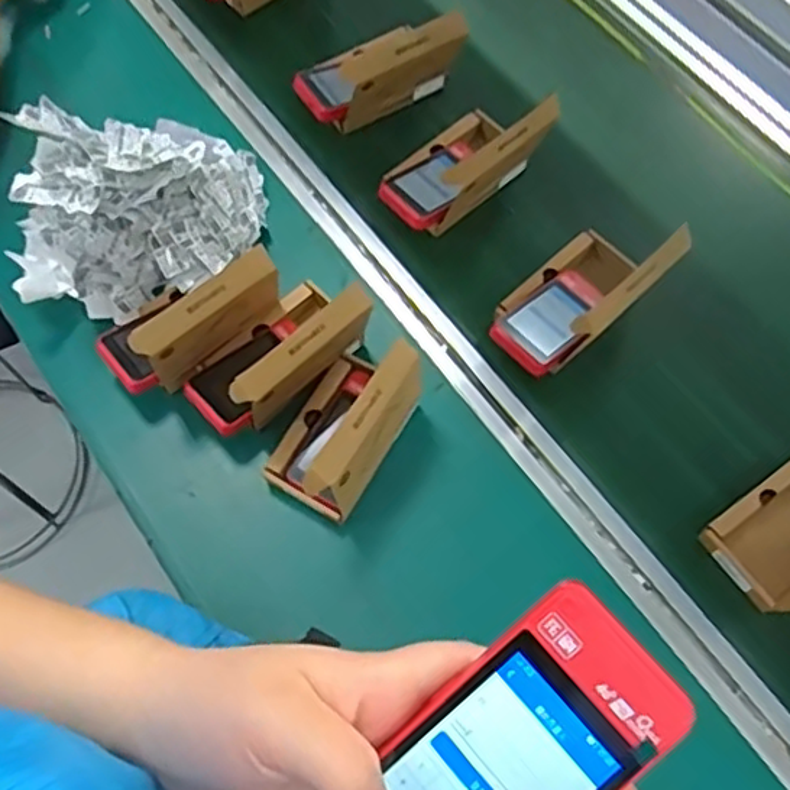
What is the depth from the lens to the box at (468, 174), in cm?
81.4
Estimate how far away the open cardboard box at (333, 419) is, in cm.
68.9
